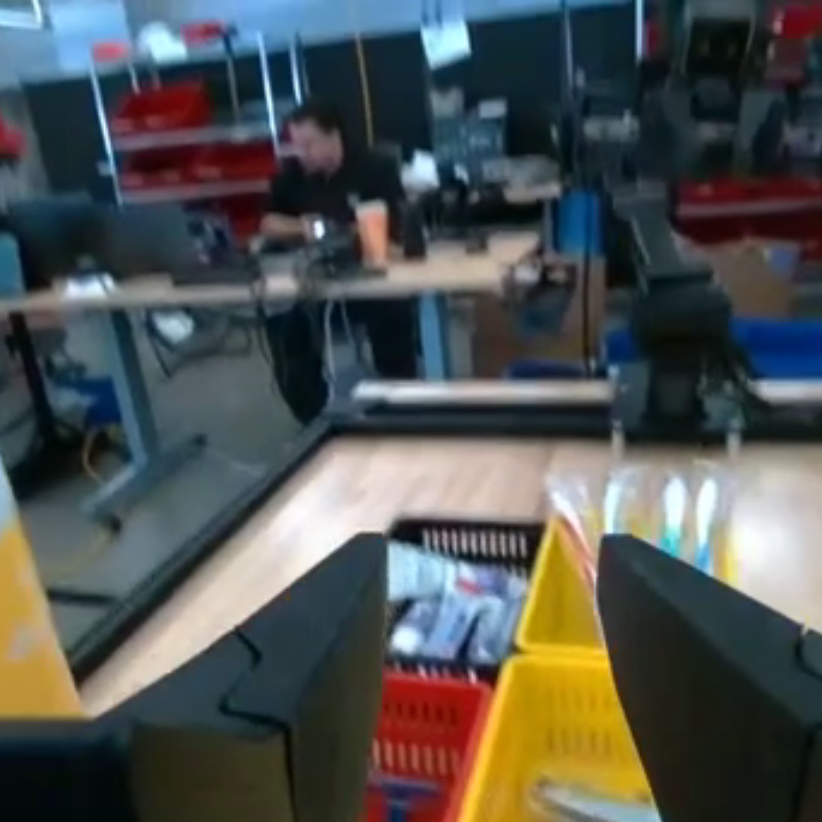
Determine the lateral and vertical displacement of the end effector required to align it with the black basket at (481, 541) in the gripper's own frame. 2.7 cm right and 19.6 cm down
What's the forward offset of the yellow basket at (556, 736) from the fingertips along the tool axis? 22.4 cm
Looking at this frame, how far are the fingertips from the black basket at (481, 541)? 43.7 cm
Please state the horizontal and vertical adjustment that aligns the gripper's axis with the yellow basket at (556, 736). 5.5 cm right and 22.1 cm down
